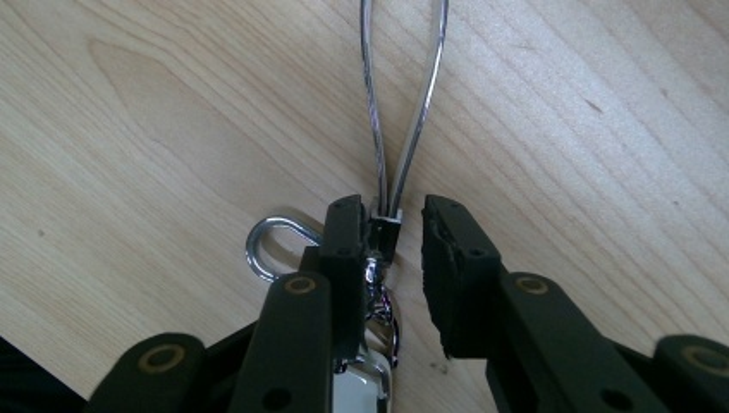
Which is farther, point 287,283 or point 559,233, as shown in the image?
point 559,233

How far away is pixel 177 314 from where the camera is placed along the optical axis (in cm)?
13.7

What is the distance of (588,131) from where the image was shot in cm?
10.3

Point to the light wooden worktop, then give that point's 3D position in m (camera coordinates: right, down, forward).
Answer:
(155, 129), at (-0.067, -0.024, 0.120)

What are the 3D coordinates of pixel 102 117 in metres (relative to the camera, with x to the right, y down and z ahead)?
(-0.085, -0.029, 0.121)

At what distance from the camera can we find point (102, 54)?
0.379 ft

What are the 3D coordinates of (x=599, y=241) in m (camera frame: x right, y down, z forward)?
(0.070, 0.011, 0.111)

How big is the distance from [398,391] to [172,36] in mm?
138

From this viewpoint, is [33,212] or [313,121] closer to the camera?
[313,121]

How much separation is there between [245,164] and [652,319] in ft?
0.446

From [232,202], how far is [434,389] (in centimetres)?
9.5

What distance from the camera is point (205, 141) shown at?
118 millimetres

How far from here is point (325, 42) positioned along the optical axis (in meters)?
0.106

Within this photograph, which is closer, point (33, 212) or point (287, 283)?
point (287, 283)

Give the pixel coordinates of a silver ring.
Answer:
[270,246]

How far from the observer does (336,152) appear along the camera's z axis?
114 mm

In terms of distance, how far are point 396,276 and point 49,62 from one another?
130 mm

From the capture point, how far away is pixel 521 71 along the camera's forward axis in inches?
4.00

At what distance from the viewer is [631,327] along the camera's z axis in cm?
11.6
